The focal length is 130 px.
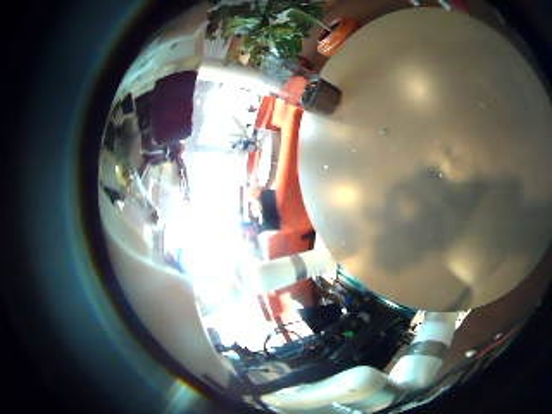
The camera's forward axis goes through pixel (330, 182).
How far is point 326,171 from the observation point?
1.326 ft

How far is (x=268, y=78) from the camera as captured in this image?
23.5cm

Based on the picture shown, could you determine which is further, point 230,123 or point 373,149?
point 230,123

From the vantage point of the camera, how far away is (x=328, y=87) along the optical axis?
0.335m

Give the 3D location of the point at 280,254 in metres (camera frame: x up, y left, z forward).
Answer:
(-0.905, 0.644, 1.426)

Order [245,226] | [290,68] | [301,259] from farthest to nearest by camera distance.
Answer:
1. [245,226]
2. [301,259]
3. [290,68]

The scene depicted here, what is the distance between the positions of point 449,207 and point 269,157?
220.2 cm

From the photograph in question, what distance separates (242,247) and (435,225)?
4550mm

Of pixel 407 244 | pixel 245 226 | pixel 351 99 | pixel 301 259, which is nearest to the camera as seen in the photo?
pixel 407 244

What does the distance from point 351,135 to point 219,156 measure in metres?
5.275

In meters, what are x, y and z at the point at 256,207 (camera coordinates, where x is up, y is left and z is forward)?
(-0.252, 0.744, 1.150)

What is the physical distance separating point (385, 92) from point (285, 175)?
2.935 ft

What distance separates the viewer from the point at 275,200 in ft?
3.584

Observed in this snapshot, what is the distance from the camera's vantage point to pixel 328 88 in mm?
335

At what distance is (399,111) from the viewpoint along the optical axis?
23.5 centimetres

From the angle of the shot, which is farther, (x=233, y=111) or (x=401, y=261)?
(x=233, y=111)

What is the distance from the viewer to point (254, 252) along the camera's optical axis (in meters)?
3.174

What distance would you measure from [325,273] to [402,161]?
0.512 metres

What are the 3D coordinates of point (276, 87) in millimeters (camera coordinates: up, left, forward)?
(238, 137, 261)

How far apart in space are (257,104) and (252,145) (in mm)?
1619

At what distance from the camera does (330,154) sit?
396mm

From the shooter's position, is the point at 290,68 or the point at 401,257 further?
the point at 290,68

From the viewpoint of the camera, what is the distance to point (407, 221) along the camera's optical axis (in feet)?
0.713
